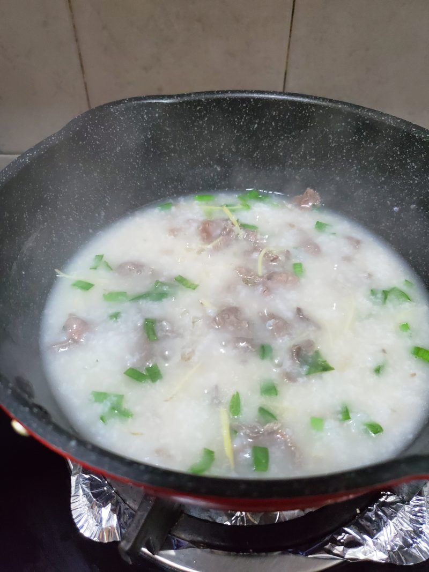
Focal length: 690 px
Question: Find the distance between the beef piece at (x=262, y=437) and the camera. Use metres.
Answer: 0.418 m.

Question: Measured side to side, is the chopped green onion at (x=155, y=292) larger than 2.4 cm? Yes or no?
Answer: no

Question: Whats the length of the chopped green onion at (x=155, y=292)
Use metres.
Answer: 0.033 m end to end.

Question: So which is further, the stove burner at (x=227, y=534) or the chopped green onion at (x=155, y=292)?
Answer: I think the chopped green onion.

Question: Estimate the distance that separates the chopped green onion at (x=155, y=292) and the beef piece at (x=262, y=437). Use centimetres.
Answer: They're about 14.6 cm apart.

